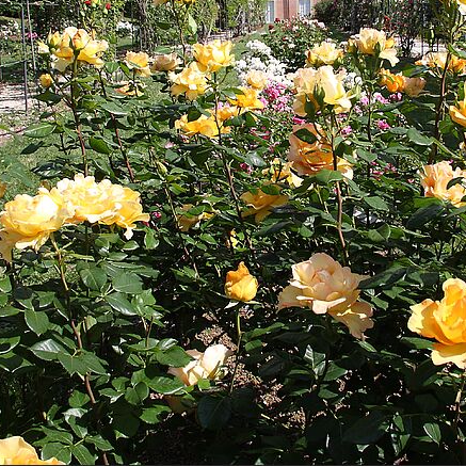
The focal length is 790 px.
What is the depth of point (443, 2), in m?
0.928
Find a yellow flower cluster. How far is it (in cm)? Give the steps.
Location: (328, 292)
Edges: (291, 271), (373, 321)
Size in the image = √((373 - 291)² + (321 - 271)²) = 96 px
Physical size ≈ 10.6 cm
Depth = focal length × physical size / size in the image = 790 × 10.6 / 96 = 87.2 cm
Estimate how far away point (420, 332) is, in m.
0.854
